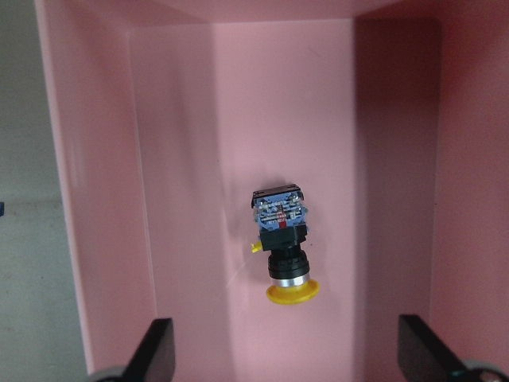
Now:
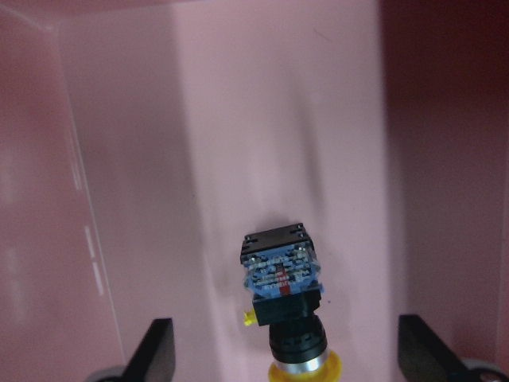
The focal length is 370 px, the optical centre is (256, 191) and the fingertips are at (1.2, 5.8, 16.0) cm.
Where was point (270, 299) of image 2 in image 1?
[272, 231]
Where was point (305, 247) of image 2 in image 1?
[297, 196]
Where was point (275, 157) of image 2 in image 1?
[278, 136]
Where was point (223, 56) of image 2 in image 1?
[245, 62]
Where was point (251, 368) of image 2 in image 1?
[251, 294]
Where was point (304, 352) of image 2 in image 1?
[293, 271]
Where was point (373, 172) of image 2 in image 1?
[346, 150]
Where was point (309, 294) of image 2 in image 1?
[299, 228]
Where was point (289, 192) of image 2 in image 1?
[286, 161]
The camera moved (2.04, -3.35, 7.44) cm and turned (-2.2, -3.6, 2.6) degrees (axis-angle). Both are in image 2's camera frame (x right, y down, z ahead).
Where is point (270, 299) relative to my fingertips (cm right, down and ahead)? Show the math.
In image 1: (272, 231)
Lens distortion: small
Without the rotation = (272, 231) rotated by (2.2, 3.6, -2.6) degrees = (297, 216)
Disparity in y = 216 - 299 = -83 px
Pixels from centre = 216 - 191 = 25 px
Depth = (focal length · move down - pixels from centre · move ahead) / disparity = (370 · (-3.35) - 25 · 7.44) / (-83) = (-1239.5 - 186) / (-83) = -1425.5 / (-83) = 17.2 cm
Right of the camera = (x - centre x) · depth / focal length = (270 - 256) · 17.2 / 370 = 0.7 cm
Down from the camera = (y - centre y) · depth / focal length = (299 - 191) · 17.2 / 370 = 5.0 cm
From the fingertips = (right, down, depth) - fingertips = (0.7, 5.0, 17.2) - (1.2, 5.8, 16.0) = (-0.5, -0.8, 1.2) cm
Between the fingers? maybe
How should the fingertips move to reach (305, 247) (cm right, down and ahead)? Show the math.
In image 1: (297, 196)
Lens distortion: small
Without the rotation = (297, 196) rotated by (2.2, 3.6, -2.6) degrees = (321, 179)
Disparity in y = 179 - 247 = -68 px
Pixels from centre = 179 - 191 = -12 px
Depth = (focal length · move down - pixels from centre · move ahead) / disparity = (370 · (-3.35) - (-12) · 7.44) / (-68) = (-1239.5 - (-89.28)) / (-68) = -1150.22 / (-68) = 16.9 cm
Right of the camera = (x - centre x) · depth / focal length = (305 - 256) · 16.9 / 370 = 2.2 cm
Down from the camera = (y - centre y) · depth / focal length = (247 - 191) · 16.9 / 370 = 2.6 cm
From the fingertips = (right, down, depth) - fingertips = (2.2, 2.6, 16.9) - (1.2, 5.8, 16.0) = (1.0, -3.2, 0.9) cm
Between the fingers? no
